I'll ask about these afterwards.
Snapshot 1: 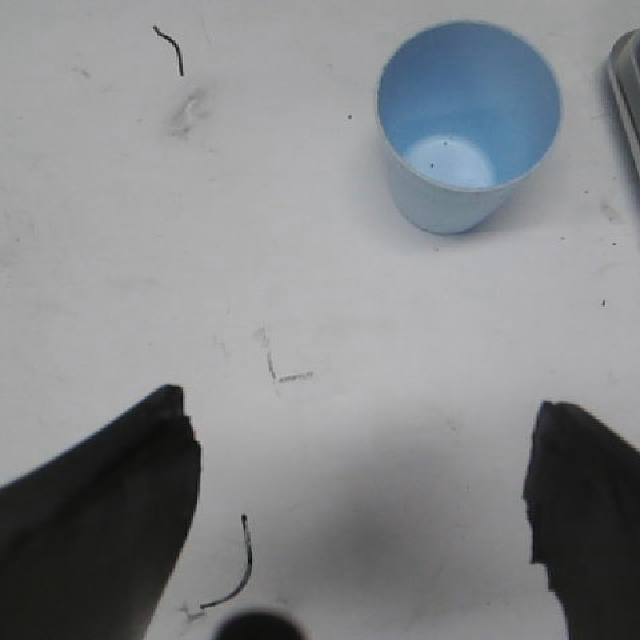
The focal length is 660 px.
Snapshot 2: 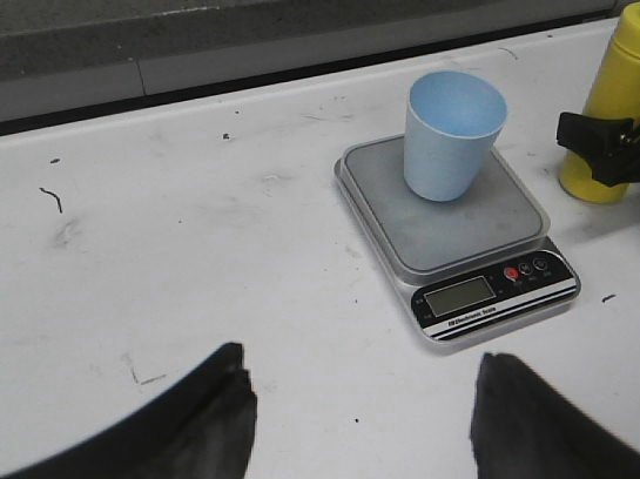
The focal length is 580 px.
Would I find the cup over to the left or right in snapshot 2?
right

